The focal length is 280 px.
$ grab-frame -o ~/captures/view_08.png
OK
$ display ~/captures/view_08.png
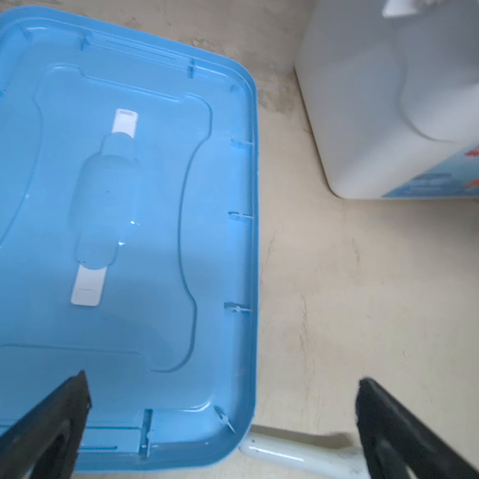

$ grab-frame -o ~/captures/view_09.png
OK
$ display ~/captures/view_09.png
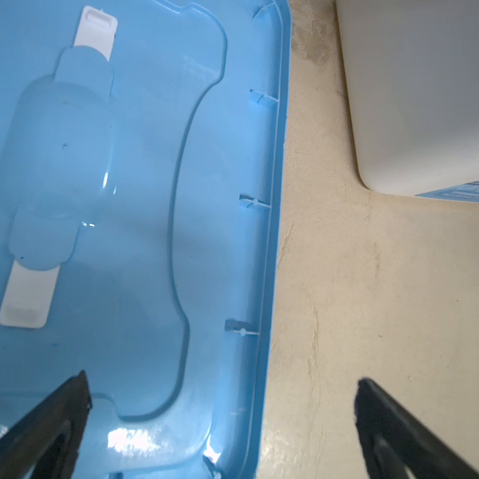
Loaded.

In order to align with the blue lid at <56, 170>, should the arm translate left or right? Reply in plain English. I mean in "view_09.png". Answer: Confirmed: left.
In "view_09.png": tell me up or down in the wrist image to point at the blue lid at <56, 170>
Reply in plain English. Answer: Move the hand up.
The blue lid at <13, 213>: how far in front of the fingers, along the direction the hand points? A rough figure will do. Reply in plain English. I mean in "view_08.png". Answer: About 13cm along the axis.
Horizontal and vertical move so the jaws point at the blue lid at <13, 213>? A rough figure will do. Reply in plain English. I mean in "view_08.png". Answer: Go 15cm to the left and 1cm up.
